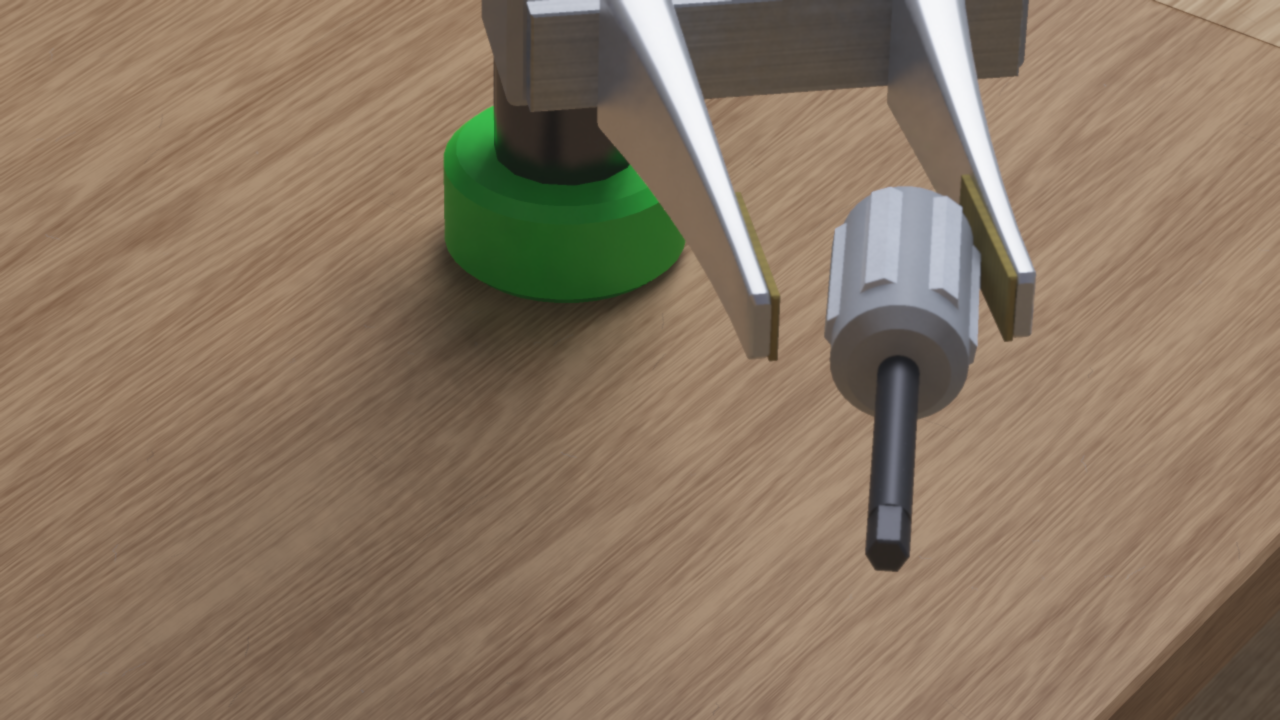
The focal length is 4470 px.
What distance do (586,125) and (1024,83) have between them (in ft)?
0.644

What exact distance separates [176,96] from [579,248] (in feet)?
0.602

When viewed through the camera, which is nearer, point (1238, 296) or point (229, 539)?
point (229, 539)

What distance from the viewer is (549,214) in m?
1.345

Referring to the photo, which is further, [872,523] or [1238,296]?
[1238,296]

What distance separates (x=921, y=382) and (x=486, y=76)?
0.714m

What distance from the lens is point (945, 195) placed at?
2.756ft

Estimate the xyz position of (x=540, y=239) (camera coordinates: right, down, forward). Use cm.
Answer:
(-3.0, -3.6, 134.8)

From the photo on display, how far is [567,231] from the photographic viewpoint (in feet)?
4.415

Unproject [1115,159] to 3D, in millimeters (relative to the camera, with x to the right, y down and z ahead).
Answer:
(153, -65, 1438)

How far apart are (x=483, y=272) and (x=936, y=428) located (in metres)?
0.152

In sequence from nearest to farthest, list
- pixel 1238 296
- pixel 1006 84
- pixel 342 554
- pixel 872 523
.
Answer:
pixel 872 523, pixel 342 554, pixel 1238 296, pixel 1006 84

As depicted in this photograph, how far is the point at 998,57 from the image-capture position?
2.895 feet

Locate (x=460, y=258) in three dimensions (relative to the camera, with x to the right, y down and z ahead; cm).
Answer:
(-5.5, -3.1, 137.2)

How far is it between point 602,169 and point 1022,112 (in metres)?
0.175

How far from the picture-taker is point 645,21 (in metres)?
0.849

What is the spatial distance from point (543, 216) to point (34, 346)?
0.158 metres

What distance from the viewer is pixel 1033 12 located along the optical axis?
59.70 inches

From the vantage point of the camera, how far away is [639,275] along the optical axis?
136.4cm

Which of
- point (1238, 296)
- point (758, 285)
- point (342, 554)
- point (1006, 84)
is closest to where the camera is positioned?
point (758, 285)

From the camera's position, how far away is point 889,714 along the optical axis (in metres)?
1.201

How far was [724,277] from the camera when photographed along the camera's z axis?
80.3cm

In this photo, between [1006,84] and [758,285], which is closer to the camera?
[758,285]
